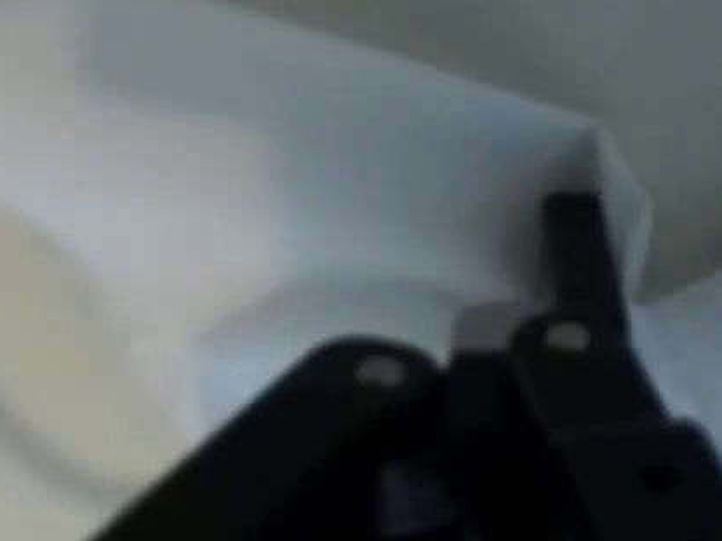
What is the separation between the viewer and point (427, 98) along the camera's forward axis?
16.3 cm

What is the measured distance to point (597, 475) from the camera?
98 millimetres

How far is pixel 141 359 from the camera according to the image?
0.603ft

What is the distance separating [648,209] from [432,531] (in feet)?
0.208

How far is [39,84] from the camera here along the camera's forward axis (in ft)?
0.545

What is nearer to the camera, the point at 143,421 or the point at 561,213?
the point at 561,213

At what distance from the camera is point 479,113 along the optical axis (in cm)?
16.3

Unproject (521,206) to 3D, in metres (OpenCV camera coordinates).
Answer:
(0.021, -0.009, 0.167)

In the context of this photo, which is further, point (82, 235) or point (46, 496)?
point (46, 496)

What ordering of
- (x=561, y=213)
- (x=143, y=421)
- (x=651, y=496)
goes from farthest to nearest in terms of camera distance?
(x=143, y=421)
(x=561, y=213)
(x=651, y=496)

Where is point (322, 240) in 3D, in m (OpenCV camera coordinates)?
(-0.005, -0.004, 0.172)

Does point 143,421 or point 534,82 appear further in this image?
point 143,421

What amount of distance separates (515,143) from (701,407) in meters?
0.045

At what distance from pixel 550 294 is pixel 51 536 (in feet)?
0.303

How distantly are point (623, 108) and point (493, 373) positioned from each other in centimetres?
5.0

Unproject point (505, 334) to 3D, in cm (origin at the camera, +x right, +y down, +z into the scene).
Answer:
(1.7, 0.8, 15.4)

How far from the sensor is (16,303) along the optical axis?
0.596 feet

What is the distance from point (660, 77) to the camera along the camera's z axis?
0.527 ft

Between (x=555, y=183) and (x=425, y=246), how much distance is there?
0.019 metres

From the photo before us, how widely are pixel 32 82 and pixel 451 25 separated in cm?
5.4

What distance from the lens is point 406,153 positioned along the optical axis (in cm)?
16.6

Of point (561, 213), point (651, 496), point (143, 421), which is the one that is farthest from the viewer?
point (143, 421)

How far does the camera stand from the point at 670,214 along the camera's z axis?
16.8 centimetres
